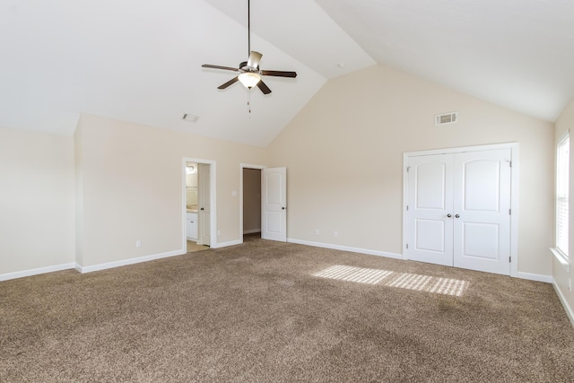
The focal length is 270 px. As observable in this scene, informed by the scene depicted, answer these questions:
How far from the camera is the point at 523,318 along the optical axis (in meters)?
2.89

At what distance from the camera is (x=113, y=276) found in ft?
14.3

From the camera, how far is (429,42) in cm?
306

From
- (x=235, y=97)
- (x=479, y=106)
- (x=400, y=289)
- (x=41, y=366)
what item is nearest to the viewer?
(x=41, y=366)

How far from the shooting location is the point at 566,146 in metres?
3.38

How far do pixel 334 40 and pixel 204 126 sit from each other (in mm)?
3153

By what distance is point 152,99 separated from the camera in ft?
15.6

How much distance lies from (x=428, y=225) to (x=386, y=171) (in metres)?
1.30

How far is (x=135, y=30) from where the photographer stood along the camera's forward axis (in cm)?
358

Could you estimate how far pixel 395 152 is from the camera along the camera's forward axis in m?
5.46

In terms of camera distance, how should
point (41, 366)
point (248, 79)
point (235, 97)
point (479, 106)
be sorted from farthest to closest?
1. point (235, 97)
2. point (479, 106)
3. point (248, 79)
4. point (41, 366)

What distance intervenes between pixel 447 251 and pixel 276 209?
158 inches

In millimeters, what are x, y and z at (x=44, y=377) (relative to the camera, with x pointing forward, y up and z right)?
(1996, -1353, -1768)

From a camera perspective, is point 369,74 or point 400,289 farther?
point 369,74

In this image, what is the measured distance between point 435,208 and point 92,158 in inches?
240

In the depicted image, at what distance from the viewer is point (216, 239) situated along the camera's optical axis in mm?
6523

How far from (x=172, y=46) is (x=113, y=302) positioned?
3.56 meters

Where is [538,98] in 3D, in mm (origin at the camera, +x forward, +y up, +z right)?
(3287, 1119, 3019)

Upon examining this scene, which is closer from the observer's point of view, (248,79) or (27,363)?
(27,363)

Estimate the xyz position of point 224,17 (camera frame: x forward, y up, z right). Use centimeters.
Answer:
(394, 250, -90)

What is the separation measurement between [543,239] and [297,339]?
411 centimetres

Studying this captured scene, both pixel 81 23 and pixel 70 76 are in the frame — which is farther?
pixel 70 76

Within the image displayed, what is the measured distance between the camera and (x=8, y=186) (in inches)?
168
